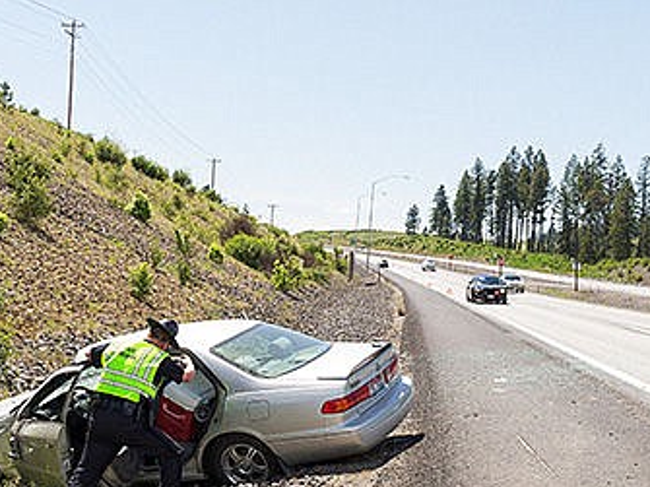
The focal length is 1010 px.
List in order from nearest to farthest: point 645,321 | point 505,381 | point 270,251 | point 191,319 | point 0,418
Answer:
point 0,418, point 505,381, point 191,319, point 645,321, point 270,251

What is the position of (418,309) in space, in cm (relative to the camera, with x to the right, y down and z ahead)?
(372, 263, 4000)

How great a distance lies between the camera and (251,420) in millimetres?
9253

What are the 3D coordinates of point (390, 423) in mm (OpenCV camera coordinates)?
(658, 1789, 9988)

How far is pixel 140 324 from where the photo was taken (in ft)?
72.0

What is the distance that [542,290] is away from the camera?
69.5m

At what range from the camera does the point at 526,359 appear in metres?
19.3

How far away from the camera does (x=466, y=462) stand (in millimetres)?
9230

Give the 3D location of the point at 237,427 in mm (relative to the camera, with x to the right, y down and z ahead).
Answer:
(-769, 1663, 9287)

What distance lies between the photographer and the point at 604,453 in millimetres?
9389

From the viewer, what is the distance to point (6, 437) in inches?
386

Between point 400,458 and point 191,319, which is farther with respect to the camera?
point 191,319

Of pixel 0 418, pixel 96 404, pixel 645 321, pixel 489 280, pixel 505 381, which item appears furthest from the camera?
pixel 489 280

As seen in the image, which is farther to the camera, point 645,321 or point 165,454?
point 645,321

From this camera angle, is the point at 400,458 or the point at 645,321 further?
the point at 645,321

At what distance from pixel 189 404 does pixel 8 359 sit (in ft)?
24.8

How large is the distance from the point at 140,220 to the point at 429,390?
1951 cm

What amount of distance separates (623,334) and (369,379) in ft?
60.5

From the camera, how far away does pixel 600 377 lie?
1594 cm

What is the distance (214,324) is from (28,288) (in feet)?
34.8

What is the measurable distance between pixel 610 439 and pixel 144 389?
479 cm

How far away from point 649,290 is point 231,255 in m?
38.1

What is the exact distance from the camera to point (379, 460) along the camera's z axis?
31.7 ft
